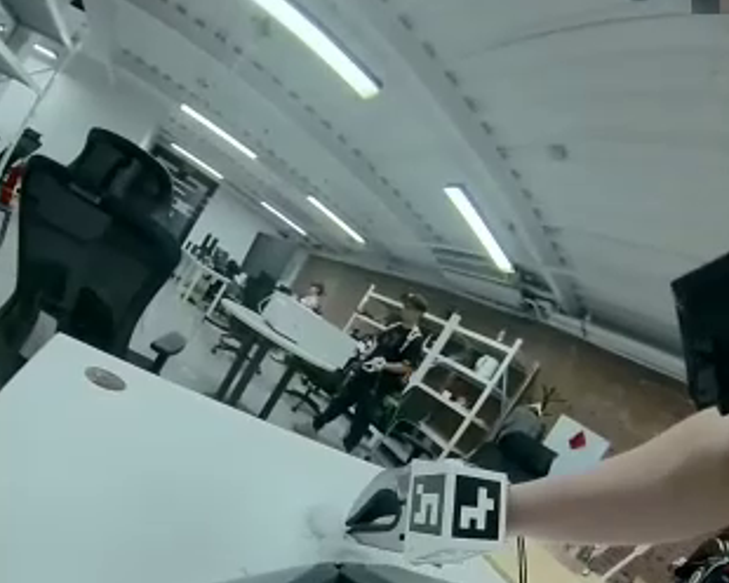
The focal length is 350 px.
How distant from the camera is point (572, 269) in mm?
3685

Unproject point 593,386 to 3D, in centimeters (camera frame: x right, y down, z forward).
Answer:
(261.2, 93.7, 359.2)

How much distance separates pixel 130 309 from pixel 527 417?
138.55 inches

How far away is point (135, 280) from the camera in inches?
32.15

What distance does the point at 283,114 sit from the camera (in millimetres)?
4035

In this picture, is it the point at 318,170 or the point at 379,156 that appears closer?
the point at 379,156

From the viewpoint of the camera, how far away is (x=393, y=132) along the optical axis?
365.7 centimetres

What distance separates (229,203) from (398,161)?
349.3cm

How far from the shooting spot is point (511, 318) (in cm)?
480.5

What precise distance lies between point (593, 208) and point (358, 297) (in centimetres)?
358.7

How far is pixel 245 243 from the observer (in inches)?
253.96

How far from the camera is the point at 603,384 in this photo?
11.635ft

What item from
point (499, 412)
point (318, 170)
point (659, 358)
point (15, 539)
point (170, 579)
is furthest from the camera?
point (318, 170)

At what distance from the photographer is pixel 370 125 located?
3.77 m

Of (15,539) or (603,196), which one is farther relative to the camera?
(603,196)

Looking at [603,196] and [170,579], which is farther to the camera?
[603,196]

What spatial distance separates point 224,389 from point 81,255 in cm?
209.1

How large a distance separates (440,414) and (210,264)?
4424 millimetres

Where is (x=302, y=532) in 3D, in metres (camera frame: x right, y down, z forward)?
(-0.068, 0.267, 0.330)

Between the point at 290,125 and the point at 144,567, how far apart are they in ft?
16.69

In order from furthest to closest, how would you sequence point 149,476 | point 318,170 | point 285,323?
point 318,170
point 285,323
point 149,476

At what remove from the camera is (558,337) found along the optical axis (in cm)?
422.9

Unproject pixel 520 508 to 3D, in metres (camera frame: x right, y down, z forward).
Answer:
(0.151, 0.192, 0.274)
